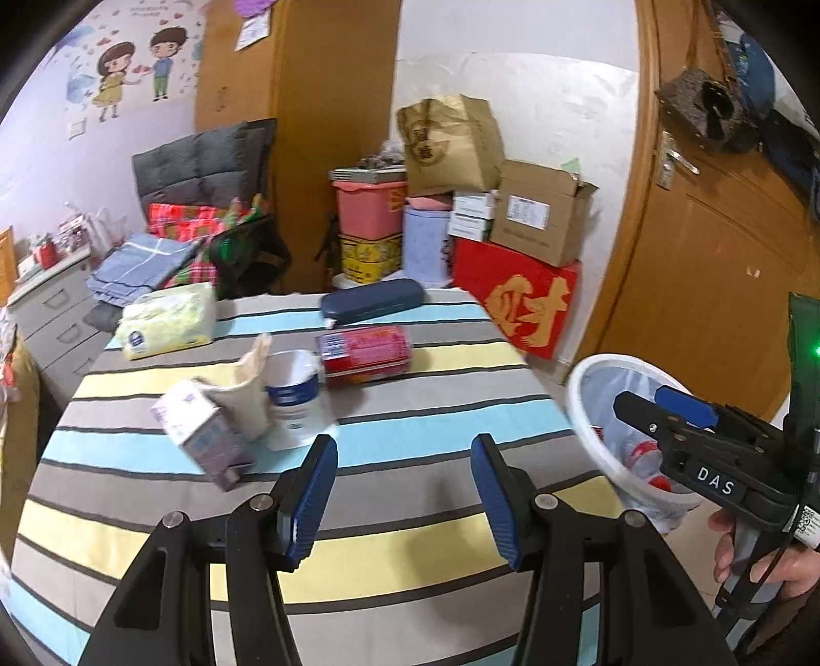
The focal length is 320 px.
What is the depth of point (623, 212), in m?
0.699
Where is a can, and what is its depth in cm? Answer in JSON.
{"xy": [371, 352], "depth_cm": 27.7}
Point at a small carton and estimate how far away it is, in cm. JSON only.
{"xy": [542, 211], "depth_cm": 71.9}
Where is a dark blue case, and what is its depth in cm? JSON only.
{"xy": [346, 306], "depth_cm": 38.2}
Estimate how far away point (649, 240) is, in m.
0.669
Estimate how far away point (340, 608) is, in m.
0.139
